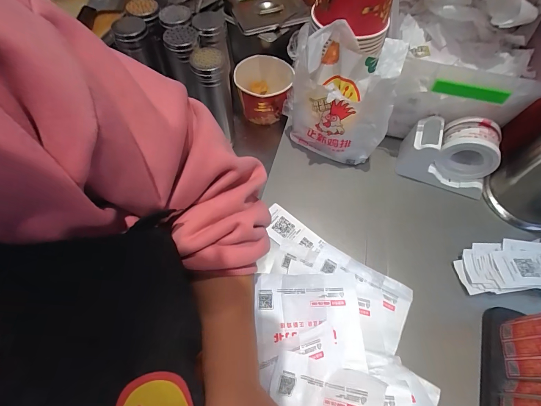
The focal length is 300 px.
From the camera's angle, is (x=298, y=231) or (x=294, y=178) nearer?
(x=298, y=231)

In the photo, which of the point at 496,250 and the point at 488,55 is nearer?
the point at 496,250

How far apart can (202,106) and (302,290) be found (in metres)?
0.255

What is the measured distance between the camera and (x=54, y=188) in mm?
142

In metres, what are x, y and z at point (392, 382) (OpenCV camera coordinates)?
(0.140, 0.204, 0.338)

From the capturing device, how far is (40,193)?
13.8cm

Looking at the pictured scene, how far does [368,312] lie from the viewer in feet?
1.406

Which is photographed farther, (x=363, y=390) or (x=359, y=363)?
(x=359, y=363)

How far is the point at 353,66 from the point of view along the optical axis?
17.87 inches

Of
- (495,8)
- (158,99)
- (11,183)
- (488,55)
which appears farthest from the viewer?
(488,55)

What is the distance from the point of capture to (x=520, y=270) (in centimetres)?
44.2

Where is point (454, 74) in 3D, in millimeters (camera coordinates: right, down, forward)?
(274, -191, 442)

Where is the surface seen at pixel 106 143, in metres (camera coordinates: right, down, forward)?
(-0.090, -0.033, 0.162)

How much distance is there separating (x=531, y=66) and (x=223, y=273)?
59.2cm

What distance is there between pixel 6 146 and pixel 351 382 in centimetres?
36.0

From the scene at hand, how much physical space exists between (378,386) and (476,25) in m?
0.589

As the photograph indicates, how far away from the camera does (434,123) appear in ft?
1.713

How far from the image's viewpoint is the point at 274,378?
0.316m

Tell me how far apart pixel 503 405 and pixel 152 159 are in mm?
485

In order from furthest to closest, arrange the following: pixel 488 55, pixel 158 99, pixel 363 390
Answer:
pixel 488 55 > pixel 363 390 > pixel 158 99

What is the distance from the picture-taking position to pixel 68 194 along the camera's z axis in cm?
14.8

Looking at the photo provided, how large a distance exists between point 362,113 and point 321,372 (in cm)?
37.6

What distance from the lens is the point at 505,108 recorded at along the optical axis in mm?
465
